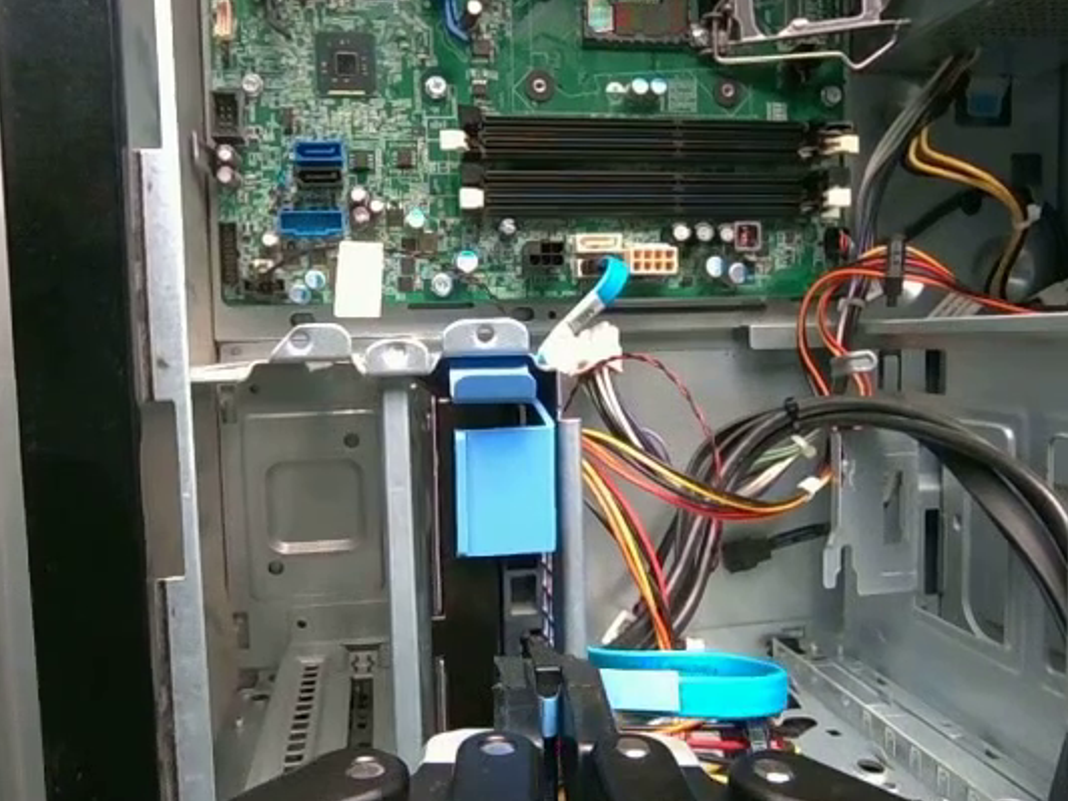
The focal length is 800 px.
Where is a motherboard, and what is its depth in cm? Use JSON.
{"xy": [468, 103], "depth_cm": 29.6}
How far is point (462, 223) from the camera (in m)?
0.30
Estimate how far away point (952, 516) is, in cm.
33.1
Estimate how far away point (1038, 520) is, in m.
0.22
